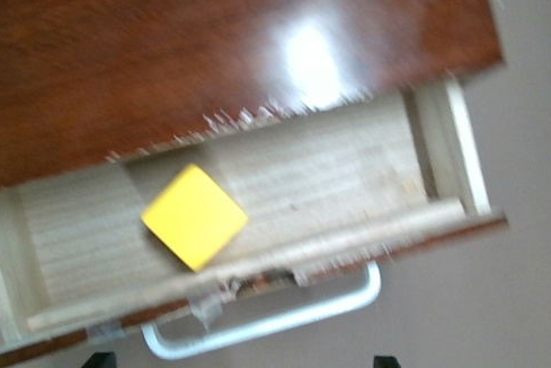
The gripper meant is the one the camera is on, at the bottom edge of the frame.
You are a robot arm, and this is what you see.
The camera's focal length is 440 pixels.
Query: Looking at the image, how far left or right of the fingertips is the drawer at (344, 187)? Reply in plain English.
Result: The side-to-side move that centers the gripper on the drawer at (344, 187) is 63 mm right.
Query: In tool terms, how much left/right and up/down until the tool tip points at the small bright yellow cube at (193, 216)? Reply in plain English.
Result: For the TCP to aim directly at the small bright yellow cube at (193, 216), the required in-plane correction is 42 mm left and 41 mm up.
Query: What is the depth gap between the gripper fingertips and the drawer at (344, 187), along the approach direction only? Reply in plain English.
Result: The fingertips would draw even with the drawer at (344, 187) after a forward move of 176 mm.
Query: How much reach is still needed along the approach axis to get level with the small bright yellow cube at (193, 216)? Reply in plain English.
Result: The fingertips would draw even with the small bright yellow cube at (193, 216) after a forward move of 119 mm.
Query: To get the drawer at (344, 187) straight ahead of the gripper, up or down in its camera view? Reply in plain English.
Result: Judging by the wrist camera, the tool tip reaches alignment with the drawer at (344, 187) by moving up.
